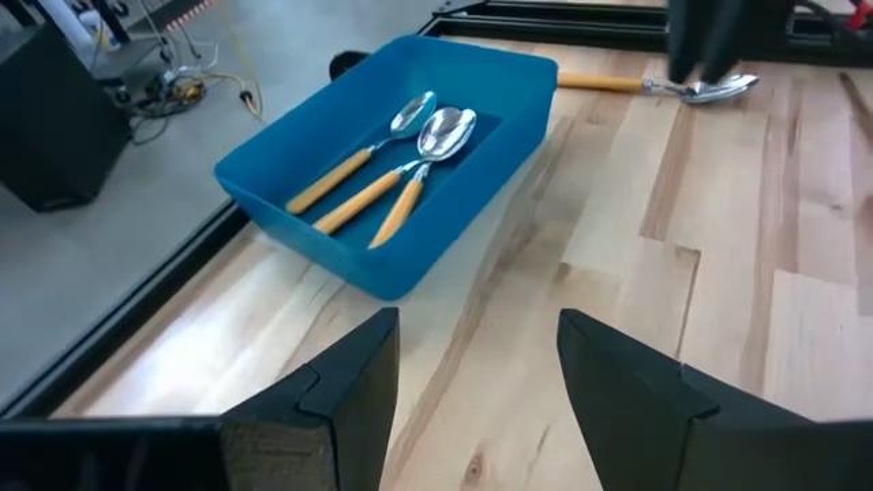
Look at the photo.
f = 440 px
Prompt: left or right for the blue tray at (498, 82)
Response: right

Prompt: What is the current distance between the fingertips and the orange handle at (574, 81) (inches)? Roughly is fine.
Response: 17

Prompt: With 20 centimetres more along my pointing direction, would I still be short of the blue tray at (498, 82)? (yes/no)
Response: Yes

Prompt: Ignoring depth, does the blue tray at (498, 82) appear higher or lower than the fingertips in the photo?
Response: Higher

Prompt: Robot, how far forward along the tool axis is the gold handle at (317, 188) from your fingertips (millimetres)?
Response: 303

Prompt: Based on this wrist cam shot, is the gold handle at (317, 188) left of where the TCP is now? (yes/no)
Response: Yes

